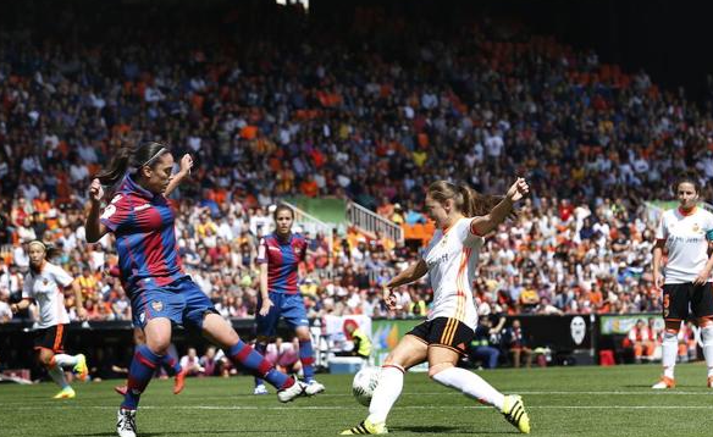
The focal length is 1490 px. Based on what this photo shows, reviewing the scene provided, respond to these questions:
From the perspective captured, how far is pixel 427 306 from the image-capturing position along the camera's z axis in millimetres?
33055

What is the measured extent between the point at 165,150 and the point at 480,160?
103ft

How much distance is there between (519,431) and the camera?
10424 millimetres

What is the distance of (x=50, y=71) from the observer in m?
38.8

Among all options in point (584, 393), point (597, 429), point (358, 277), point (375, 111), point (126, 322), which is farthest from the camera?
point (375, 111)

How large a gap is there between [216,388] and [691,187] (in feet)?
24.7

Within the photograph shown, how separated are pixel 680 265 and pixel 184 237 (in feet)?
58.3

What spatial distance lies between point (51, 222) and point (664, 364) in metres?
18.2

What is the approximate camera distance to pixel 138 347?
11190 mm

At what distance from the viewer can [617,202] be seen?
41.5 metres

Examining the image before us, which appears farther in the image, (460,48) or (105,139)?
(460,48)

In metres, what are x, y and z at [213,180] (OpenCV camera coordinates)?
(-3.55, -0.95, 36.90)

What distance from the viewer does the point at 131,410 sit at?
1094 centimetres

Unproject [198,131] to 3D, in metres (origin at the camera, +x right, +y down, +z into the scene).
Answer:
(-4.10, -2.27, 38.71)

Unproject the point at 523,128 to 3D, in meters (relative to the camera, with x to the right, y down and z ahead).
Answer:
(5.03, -2.71, 44.97)

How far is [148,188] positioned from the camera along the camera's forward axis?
1130 cm

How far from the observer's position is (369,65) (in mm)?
45747

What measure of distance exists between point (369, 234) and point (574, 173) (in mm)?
8284

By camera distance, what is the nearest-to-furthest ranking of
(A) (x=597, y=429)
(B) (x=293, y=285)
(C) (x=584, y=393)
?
(A) (x=597, y=429)
(C) (x=584, y=393)
(B) (x=293, y=285)

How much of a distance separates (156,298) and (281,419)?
224cm

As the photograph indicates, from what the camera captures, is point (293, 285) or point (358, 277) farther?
point (358, 277)

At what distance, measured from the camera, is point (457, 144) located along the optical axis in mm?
42889

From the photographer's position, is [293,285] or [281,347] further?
[281,347]
